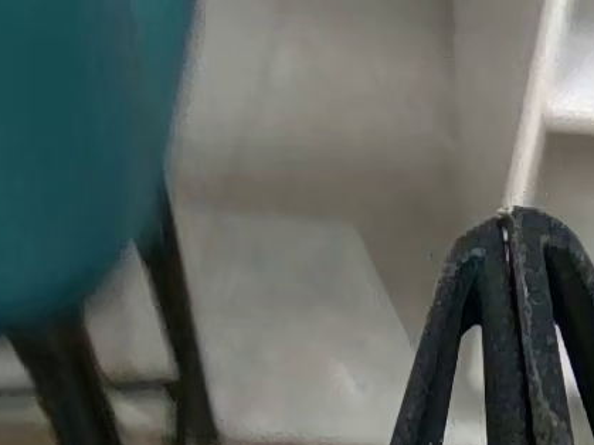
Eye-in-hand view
Could you tell me how far apart the spot at pixel (7,414) and the spot at pixel (247,221) really are? (Unit: mm)
Answer:
About 454 millimetres apart.
Could you work out the distance between the spot at pixel (97,139) and the spot at pixel (257,418)? (Unit: mm)
Answer:
My estimate is 749 millimetres.
Check if the spot at pixel (7,414) is closer to camera than the spot at pixel (125,109). Write 1 for yes and 0 for no.
Answer:
0
Pick the farther one: the spot at pixel (247,221) or the spot at pixel (97,139).
Answer:
I'd go with the spot at pixel (247,221).
Can you tell if the spot at pixel (257,418) is more than 800 millimetres away from the camera? Write 1 for yes and 0 for no.
Answer:
1
